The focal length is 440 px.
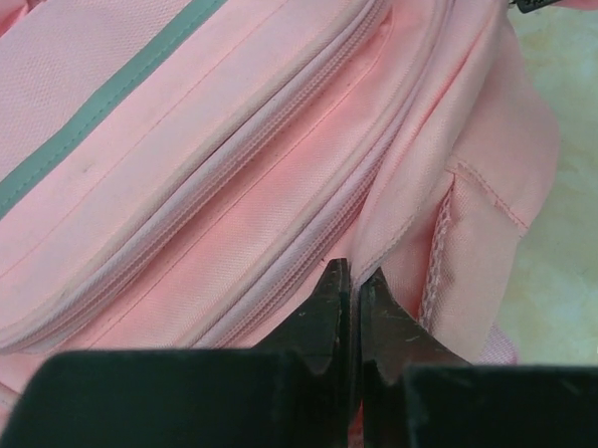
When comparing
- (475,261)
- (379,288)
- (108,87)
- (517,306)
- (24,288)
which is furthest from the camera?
(517,306)

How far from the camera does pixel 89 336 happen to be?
0.560 feet

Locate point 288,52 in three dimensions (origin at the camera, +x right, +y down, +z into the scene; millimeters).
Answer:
(-3, -61, 155)

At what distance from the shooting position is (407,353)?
0.075 metres

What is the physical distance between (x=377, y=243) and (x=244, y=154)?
0.060 m

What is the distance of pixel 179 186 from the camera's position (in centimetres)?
15.7

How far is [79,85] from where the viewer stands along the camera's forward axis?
20.2 centimetres

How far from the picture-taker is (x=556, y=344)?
0.694 feet

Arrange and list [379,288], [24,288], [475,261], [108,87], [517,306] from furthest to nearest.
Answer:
1. [517,306]
2. [108,87]
3. [24,288]
4. [475,261]
5. [379,288]

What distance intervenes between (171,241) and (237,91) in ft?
0.193

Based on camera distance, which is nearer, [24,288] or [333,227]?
[333,227]

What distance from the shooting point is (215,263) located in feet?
0.511

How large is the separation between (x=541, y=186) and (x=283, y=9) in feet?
0.390

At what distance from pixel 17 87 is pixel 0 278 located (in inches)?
3.70

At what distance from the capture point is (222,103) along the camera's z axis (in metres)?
0.161

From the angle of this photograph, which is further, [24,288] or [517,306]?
[517,306]

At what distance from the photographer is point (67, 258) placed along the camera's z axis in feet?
0.550

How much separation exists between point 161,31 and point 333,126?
94 mm

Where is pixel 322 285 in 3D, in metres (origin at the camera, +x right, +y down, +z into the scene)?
(0.007, 0.017, 0.118)

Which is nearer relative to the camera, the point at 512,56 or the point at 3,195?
the point at 512,56

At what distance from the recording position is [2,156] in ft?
0.673

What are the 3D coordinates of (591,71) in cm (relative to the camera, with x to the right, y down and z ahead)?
(18.4, -9.6, 24.9)

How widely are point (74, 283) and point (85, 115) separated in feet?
0.244
